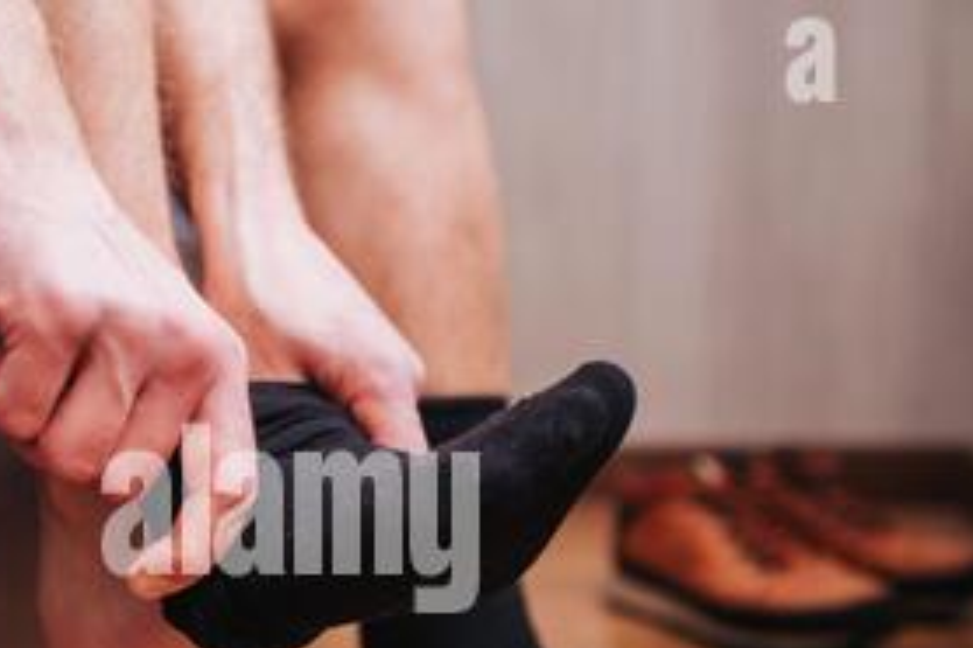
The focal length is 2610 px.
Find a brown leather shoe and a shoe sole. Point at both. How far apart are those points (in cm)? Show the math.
Brown leather shoe: pixel (740, 572), depth ≈ 186.7 cm
Shoe sole: pixel (736, 635), depth ≈ 184.1 cm
Gap across the image ≈ 4.5 cm
Depth gap = 186.7 − 184.1 = 2.6 cm
Distance = √(gap across the image² + depth gap²) = √(4.5² + 2.6²) = 5.2 cm
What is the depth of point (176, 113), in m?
1.24
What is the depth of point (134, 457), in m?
1.12
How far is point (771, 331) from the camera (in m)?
2.55
